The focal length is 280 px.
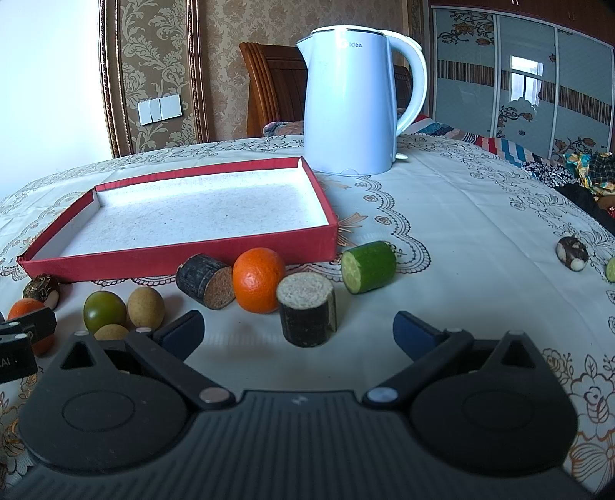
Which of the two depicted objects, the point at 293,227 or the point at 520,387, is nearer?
the point at 520,387

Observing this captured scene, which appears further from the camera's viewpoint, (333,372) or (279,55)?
(279,55)

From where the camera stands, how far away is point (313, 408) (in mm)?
52

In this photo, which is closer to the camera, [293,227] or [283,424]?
[283,424]

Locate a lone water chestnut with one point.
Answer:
[572,253]

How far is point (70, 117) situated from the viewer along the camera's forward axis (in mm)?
724

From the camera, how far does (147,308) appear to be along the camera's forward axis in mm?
170

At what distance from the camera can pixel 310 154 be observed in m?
0.452

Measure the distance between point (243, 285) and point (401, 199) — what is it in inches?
9.75

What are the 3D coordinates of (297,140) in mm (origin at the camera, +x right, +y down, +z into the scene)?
(0, -237, 638)

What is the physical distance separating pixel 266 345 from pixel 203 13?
4.369 feet

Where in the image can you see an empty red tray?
[182, 257]

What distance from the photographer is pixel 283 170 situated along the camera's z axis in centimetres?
38.1

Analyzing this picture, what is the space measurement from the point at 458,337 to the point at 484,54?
3809 millimetres

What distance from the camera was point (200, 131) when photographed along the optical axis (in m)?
1.103

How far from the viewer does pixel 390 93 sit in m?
0.392

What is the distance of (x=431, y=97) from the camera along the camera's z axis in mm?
2995

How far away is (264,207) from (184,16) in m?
1.085

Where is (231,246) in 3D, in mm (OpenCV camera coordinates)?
(-50, 3, 215)

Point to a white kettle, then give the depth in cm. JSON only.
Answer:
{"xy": [354, 100], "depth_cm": 38.0}
